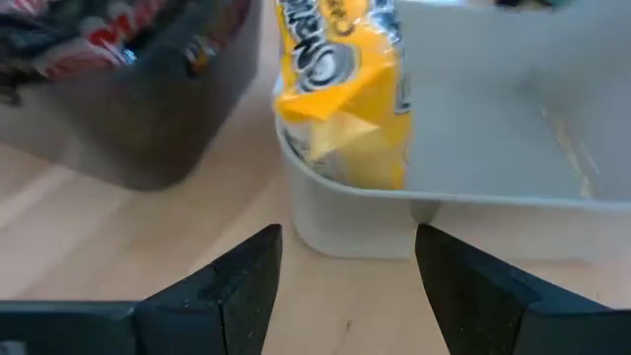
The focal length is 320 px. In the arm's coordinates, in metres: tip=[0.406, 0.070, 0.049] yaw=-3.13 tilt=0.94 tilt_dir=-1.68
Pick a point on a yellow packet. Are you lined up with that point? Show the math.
Yellow packet: pixel (344, 89)
Where the gripper would land if it went straight down: (324, 279)
Error right in the image ≈ -0.009 m (measured parallel to the ground, though from here the point appears right of the landing spot)
Error up in the image ≈ 0.028 m
Image right, in the arm's axes = (cos(yaw), sin(yaw)) = (cos(-3.13), sin(-3.13)) = (-1.000, -0.012)
Image up, in the arm's axes = (-sin(yaw), cos(yaw)) = (0.012, -1.000)
Move = error right × image right + error up × image up = -0.009 × (-1.000, -0.012) + 0.028 × (0.012, -1.000) = (0.009, -0.028) m
New position = tip + move = (0.406, 0.070) + (0.009, -0.028) = (0.415, 0.042) m
Distance to move = √(0.009² + (-0.028)²) = 0.029 m
Lined up (within 0.02 m)? 0.029 ≥ 0.02, so no
